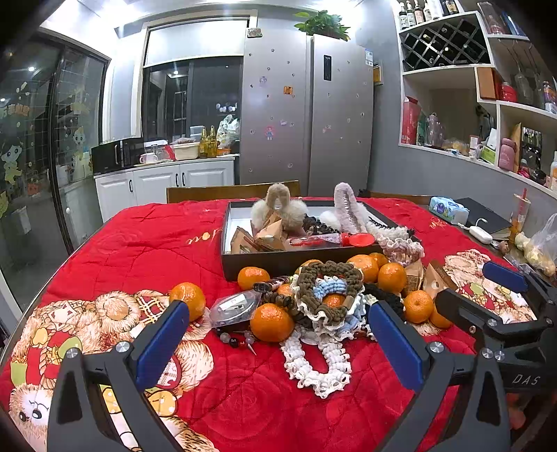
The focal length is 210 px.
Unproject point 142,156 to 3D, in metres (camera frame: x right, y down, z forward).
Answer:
(-1.188, -0.717, 1.475)

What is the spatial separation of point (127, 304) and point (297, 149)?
1251 mm

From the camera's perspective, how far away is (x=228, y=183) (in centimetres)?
164.0

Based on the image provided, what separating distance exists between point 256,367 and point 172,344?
99mm

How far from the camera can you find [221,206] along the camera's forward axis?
52.1 cm

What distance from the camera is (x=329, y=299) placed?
19.0 cm

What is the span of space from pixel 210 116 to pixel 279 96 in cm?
96.4

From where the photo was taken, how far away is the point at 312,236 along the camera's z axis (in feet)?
0.974

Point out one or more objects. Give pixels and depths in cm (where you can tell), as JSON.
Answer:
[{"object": "brown crocheted scrunchie", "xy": [329, 272], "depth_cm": 20.4}, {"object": "white crocheted scrunchie", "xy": [315, 365], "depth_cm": 15.8}, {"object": "red quilt", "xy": [146, 243], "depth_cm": 32.4}, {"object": "orange mandarin", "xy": [272, 322], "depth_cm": 16.8}, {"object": "clear plastic packet", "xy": [233, 306]}, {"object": "black tray", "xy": [292, 261], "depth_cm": 26.2}]

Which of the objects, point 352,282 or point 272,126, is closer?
point 352,282

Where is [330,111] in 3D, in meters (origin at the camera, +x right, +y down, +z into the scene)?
(0.322, -0.811, 1.148)

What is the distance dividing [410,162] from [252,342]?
1300mm

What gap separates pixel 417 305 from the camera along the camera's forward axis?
7.52 inches

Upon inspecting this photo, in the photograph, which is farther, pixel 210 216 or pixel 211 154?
pixel 211 154

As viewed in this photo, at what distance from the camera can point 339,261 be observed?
27.4 centimetres

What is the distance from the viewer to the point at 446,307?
10.2 centimetres

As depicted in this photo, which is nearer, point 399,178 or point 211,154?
point 399,178

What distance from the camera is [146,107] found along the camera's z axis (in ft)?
5.082
